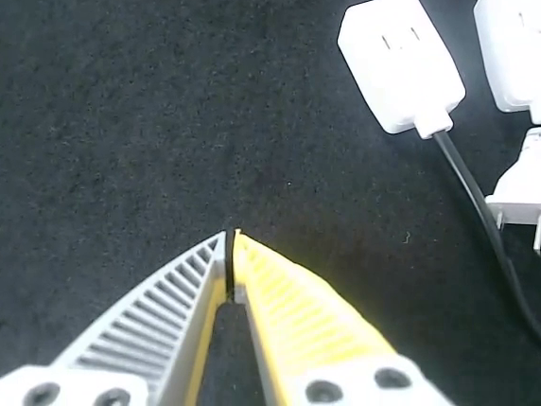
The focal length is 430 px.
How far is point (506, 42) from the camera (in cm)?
15.9
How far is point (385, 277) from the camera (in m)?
0.155
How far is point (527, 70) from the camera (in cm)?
15.8
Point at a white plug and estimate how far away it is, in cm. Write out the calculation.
Position in the image: (399, 61)
Opposite edges: (370, 2), (435, 131)
Apparent size = √((435 - 370)² + (131 - 2)²) = 144 px
Physical size ≈ 5.4 cm
Depth = focal length · physical size / apparent size = 430 · 5.4 / 144 = 16.1 cm
